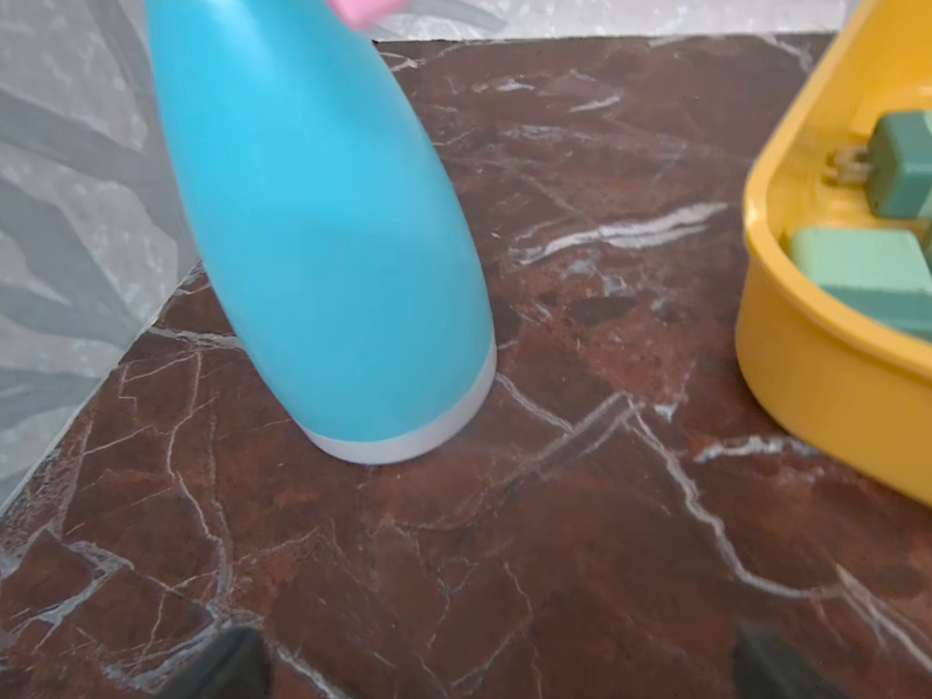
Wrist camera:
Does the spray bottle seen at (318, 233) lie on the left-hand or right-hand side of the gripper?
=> left
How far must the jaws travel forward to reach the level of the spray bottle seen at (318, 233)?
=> approximately 2.5 inches
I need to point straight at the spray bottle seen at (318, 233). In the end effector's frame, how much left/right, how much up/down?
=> 1.7 inches left; 2.2 inches up
